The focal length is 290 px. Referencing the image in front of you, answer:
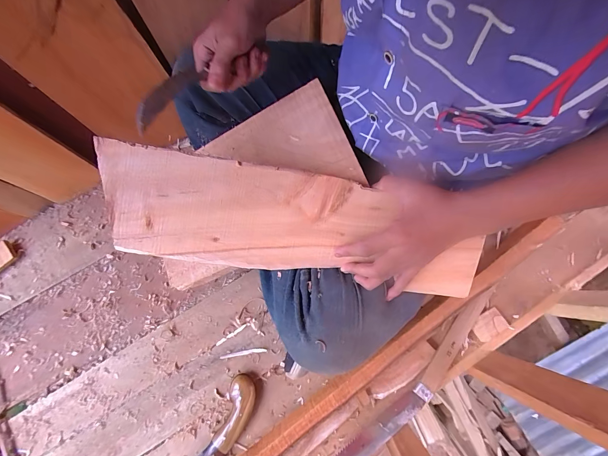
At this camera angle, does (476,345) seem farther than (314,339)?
Yes

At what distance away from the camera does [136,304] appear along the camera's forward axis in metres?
0.571

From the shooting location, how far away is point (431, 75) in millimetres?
232

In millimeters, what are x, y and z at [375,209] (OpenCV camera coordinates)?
(86, -23, 351)

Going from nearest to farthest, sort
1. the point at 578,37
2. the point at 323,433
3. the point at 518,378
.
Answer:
the point at 578,37
the point at 518,378
the point at 323,433

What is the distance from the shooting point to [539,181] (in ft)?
0.991

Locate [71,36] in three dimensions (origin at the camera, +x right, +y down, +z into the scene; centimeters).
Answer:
(-31.2, -25.7, 39.3)

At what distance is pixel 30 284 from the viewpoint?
580 mm

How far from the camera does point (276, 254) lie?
0.360 meters

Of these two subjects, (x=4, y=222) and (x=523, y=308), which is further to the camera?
(x=4, y=222)

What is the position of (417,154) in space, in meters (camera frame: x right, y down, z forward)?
(0.141, -0.091, 0.365)

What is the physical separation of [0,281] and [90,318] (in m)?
0.200

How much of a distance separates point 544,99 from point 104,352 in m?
0.716

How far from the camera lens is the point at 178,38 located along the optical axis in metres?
0.471

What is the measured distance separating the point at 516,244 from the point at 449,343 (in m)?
0.210

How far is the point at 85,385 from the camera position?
53.6cm

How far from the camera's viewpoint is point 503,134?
246mm

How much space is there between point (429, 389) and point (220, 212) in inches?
17.76

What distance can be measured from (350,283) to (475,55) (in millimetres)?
256

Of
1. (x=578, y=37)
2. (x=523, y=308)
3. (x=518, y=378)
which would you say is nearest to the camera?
(x=578, y=37)

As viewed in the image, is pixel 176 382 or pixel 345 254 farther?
pixel 176 382

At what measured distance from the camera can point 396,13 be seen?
22.6 centimetres

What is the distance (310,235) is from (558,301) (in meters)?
0.509
